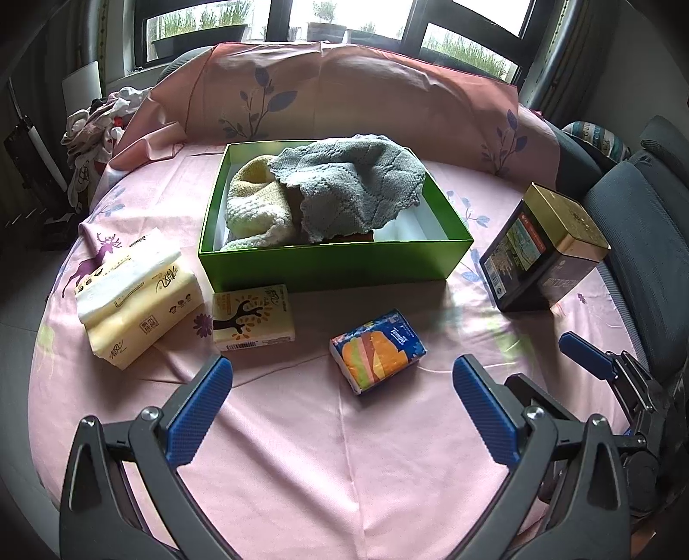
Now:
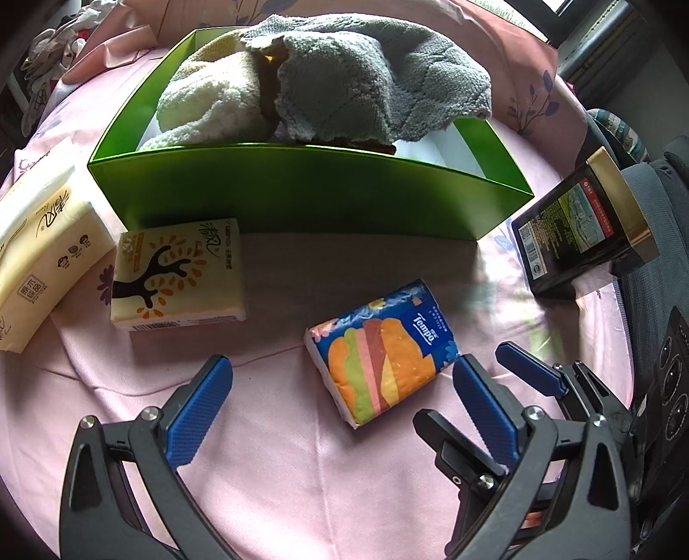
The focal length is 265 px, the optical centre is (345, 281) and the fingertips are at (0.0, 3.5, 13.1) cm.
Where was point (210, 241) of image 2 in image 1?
[272, 297]
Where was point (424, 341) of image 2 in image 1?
[398, 342]
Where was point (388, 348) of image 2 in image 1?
[376, 347]
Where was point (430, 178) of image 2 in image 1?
[396, 248]
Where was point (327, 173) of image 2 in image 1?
[333, 256]
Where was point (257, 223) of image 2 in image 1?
[297, 286]
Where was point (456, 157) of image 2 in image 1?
[425, 221]
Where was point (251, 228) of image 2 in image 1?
[294, 289]
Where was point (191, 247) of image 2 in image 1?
[262, 300]
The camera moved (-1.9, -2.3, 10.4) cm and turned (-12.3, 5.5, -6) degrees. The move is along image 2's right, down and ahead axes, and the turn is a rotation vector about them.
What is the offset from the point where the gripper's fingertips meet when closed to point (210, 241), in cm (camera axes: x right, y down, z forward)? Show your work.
Same point in image 1: (272, 297)
Lens distortion: too large to triangulate
Depth by eye ≈ 11.8 cm
Right of the camera ≈ -6.7 cm
Down from the camera ≈ -2.0 cm
Offset = (right, down, depth) - fingertips = (-6.7, -2.0, 11.8) - (0.0, 3.5, 13.1) = (-6.7, -5.5, -1.3) cm
If I closed now, would that point be between the fingertips? no
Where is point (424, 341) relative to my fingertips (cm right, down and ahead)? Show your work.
Same point in image 1: (398, 342)
Lens distortion: small
Without the rotation = (398, 342) rotated by (12.3, -5.5, 6) degrees = (367, 287)
Disparity in x = 367 - 424 = -57 px
Pixels from centre = 367 - 345 = 22 px
Depth = (focal length × move right - pixels from centre × move ahead) / disparity = (265 × (-1.9) - 22 × 10.4) / (-57) = (-503.5 - 228.8) / (-57) = -732.3 / (-57) = 12.8 cm
Right of the camera ≈ 4.0 cm
Down from the camera ≈ 3.1 cm
Offset = (right, down, depth) - fingertips = (4.0, 3.1, 12.8) - (0.0, 3.5, 13.1) = (4.0, -0.4, -0.3) cm
If I closed now, would that point be between the fingertips? maybe
